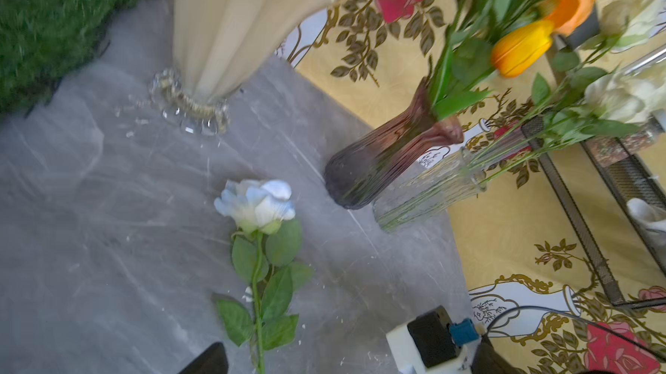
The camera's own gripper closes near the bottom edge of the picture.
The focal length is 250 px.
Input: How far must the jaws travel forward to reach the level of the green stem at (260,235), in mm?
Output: Ignoring sideways offset, the green stem at (260,235) is ahead of the fingertips along the tool axis by 196 mm.
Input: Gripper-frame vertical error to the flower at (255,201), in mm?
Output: The up/down offset of the flower at (255,201) from the tool axis, in the gripper frame, is 24 mm down.
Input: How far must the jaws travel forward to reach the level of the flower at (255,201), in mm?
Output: Ignoring sideways offset, the flower at (255,201) is ahead of the fingertips along the tool axis by 193 mm.
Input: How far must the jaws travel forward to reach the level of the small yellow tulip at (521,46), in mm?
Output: Ignoring sideways offset, the small yellow tulip at (521,46) is ahead of the fingertips along the tool axis by 194 mm.
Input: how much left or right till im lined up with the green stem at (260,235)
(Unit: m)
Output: To line the gripper up with the green stem at (260,235), it needs to move 0.103 m left.
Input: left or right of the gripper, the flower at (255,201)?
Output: Relative to the end effector, the flower at (255,201) falls on the left.
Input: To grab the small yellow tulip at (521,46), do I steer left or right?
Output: Horizontally, the small yellow tulip at (521,46) is offset from the gripper to the right.
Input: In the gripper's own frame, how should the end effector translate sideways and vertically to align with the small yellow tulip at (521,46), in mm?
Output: The alignment correction needed for the small yellow tulip at (521,46) in the end effector's frame is 153 mm right and 114 mm up.
